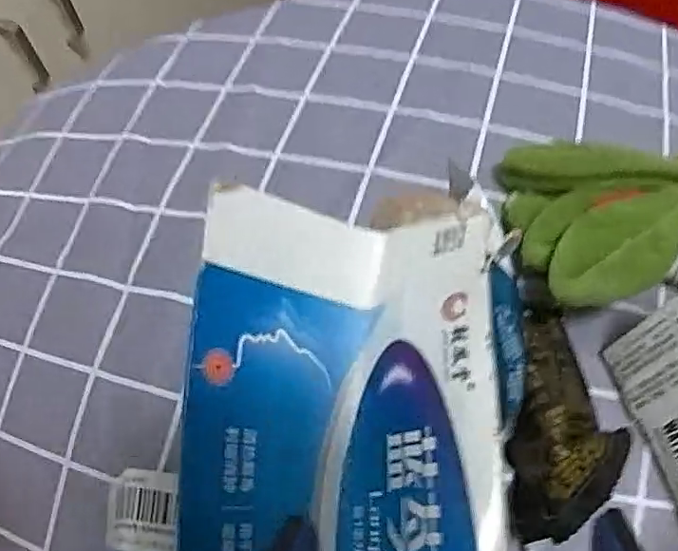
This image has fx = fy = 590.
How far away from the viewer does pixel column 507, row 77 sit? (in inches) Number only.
9.6
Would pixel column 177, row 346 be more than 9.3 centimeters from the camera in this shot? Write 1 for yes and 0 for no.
1
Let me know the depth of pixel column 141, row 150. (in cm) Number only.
24.5
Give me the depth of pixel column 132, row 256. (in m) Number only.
0.220
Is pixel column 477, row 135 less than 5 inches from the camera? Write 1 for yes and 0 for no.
0
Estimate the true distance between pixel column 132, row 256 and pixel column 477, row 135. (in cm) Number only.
14.3
